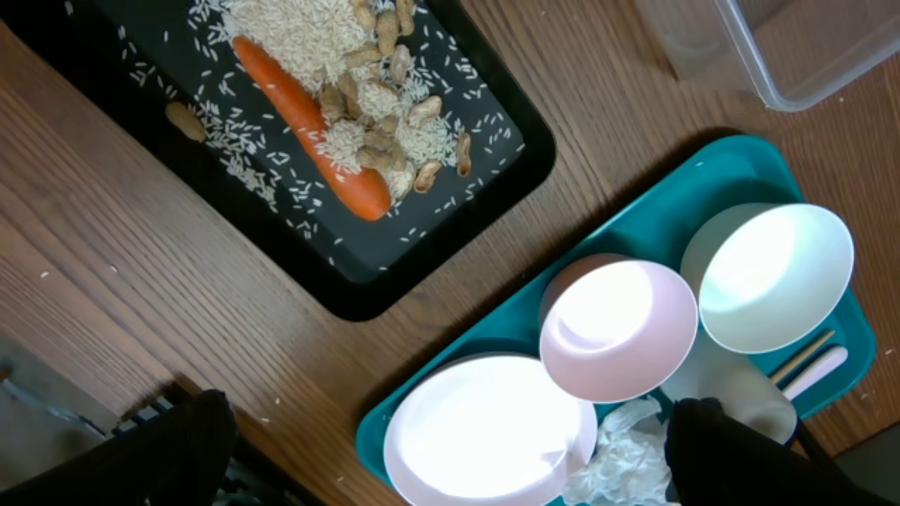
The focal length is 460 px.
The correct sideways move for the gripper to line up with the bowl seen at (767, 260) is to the right.
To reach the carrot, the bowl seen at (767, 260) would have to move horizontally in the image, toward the left.
